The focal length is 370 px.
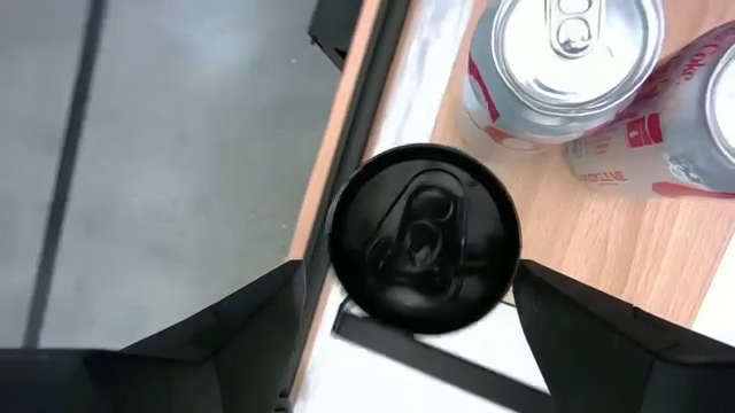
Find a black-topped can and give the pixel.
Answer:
[424,239]

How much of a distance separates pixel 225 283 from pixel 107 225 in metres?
0.48

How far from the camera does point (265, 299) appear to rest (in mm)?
78

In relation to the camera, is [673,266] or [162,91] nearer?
[673,266]

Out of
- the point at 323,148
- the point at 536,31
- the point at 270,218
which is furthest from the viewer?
the point at 270,218

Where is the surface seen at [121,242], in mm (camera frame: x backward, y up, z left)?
(-1263, -110, 856)

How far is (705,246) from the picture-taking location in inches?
8.78

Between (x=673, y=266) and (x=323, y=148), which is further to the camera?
(x=323, y=148)

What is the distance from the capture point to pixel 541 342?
89 mm

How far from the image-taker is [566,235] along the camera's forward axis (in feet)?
0.78

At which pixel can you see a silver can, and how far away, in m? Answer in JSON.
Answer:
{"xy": [564, 63], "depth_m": 0.123}

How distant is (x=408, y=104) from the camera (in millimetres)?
286

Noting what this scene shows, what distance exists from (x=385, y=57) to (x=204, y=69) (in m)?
1.10

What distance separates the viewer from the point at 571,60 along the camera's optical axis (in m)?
0.12

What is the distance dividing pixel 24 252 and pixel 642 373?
1833 mm

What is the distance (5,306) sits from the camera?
137.1 cm

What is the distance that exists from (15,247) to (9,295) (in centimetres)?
18.6

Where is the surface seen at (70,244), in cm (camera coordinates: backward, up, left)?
(-130.2, -12.2, 106.3)

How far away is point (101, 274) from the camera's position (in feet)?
4.21
